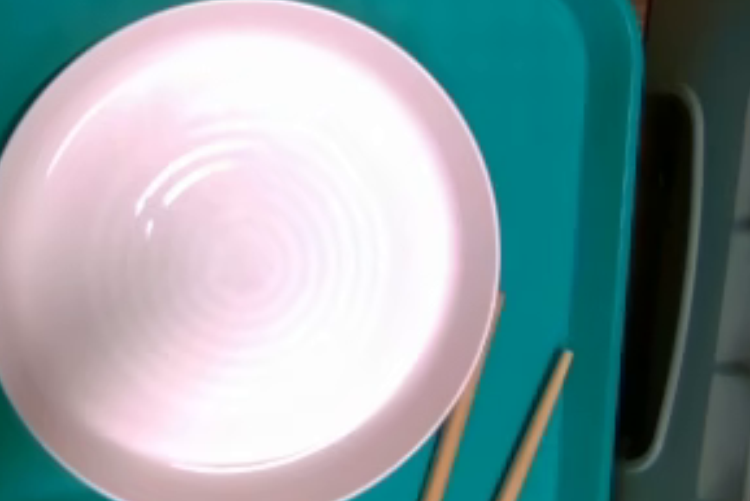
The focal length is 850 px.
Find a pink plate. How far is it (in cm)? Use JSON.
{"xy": [237, 247], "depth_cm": 30.8}
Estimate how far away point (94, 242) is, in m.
0.296
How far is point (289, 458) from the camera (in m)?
0.320
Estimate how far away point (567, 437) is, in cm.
35.3
